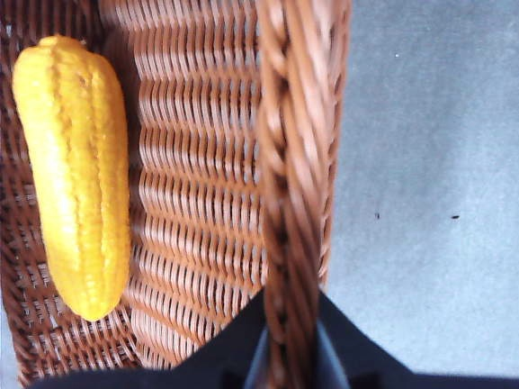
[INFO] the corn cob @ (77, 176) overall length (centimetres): 13.8
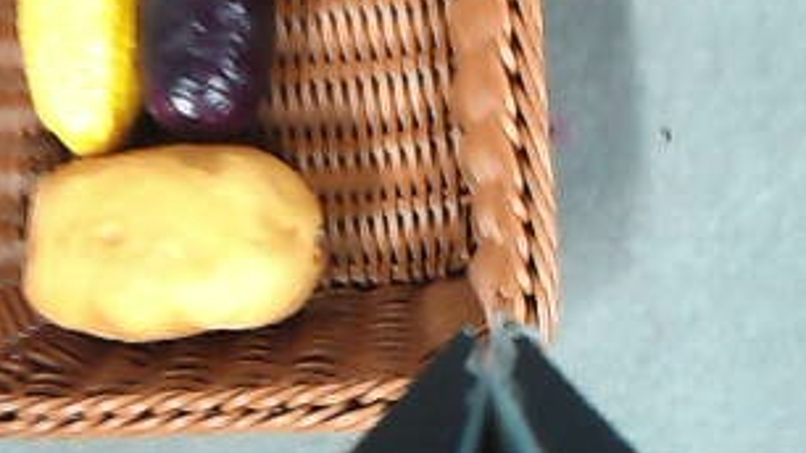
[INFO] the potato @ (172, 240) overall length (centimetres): 8.2
